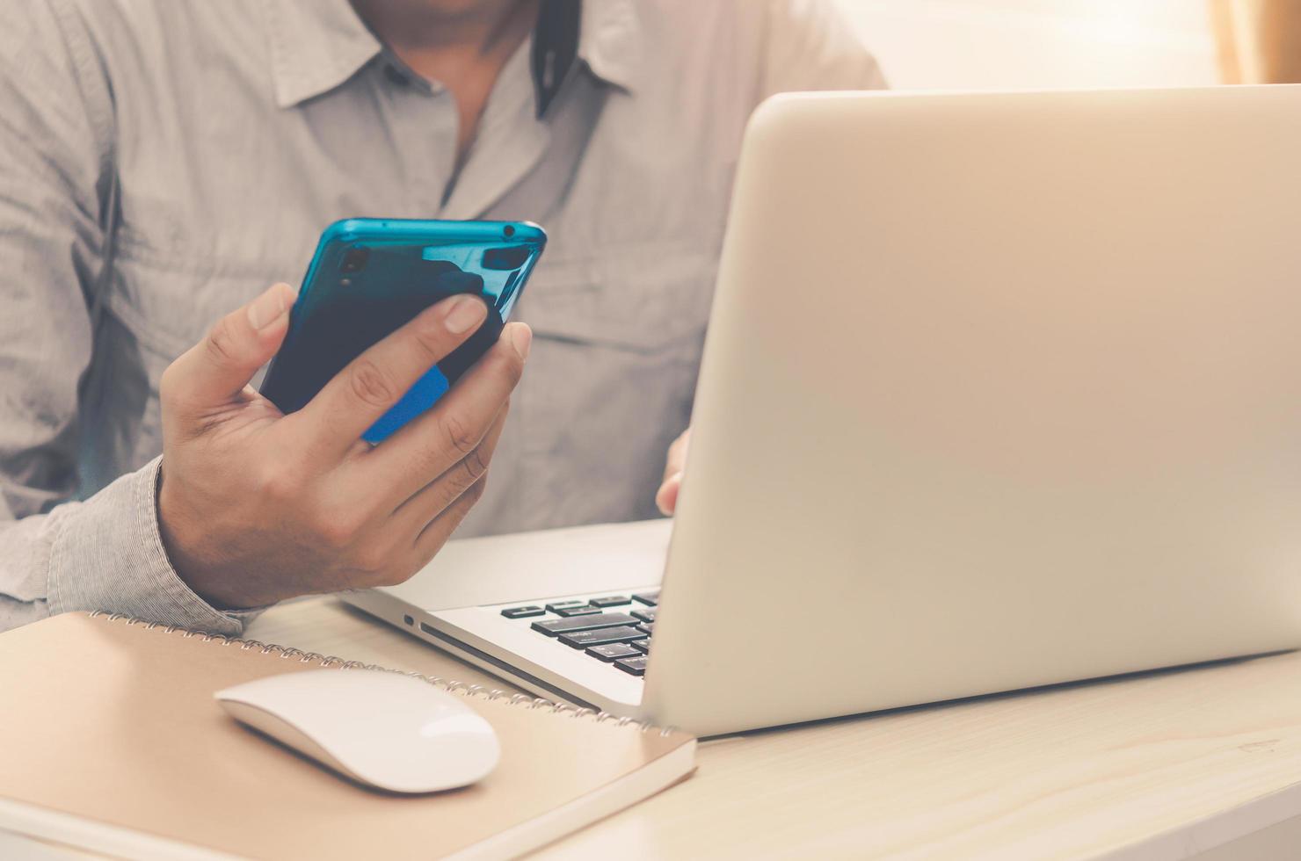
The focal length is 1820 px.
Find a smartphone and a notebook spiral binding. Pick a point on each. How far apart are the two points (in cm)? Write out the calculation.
Smartphone: pixel (395, 294), depth: about 64.4 cm
Notebook spiral binding: pixel (363, 665), depth: about 63.9 cm
Difference across the image: about 13.1 cm
Depth difference = 64.4 - 63.9 = 0.5 cm
Straight-line distance = sqrt(difference across the image^2 + depth difference^2) = sqrt(13.1^2 + 0.5^2) = 13.1 cm
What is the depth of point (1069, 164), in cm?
60.3
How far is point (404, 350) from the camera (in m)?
0.653
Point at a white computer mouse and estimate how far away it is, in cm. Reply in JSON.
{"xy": [371, 727], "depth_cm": 55.1}
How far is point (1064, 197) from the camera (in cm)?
60.4
